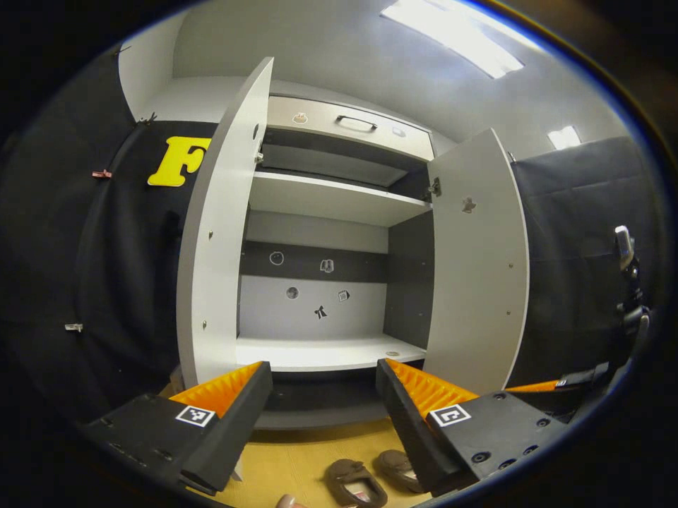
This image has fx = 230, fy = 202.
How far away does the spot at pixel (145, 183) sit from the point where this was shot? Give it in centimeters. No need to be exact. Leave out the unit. 68
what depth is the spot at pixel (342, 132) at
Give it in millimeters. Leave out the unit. 538
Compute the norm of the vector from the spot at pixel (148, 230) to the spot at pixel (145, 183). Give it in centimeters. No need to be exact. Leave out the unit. 26
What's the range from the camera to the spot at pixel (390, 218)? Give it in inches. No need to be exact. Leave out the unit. 29
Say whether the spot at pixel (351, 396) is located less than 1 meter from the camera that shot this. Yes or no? yes
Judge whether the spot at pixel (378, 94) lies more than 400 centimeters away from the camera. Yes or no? no
